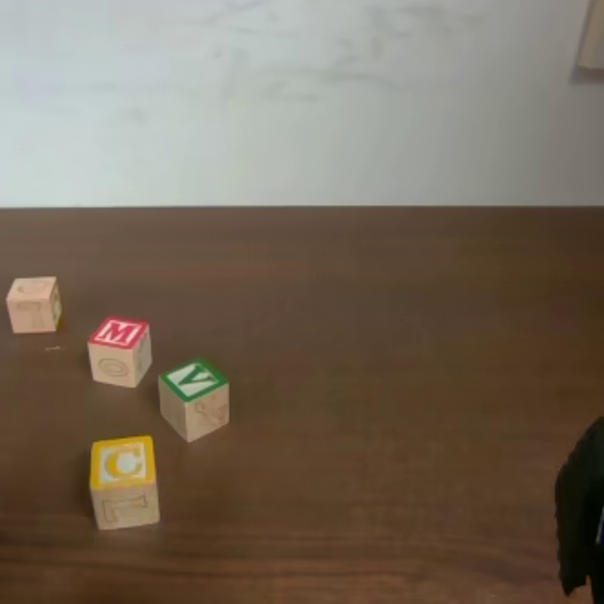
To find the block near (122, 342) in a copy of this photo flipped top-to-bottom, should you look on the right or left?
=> Left
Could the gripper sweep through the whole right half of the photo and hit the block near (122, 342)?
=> No
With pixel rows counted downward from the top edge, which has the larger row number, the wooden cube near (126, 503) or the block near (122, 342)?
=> The wooden cube
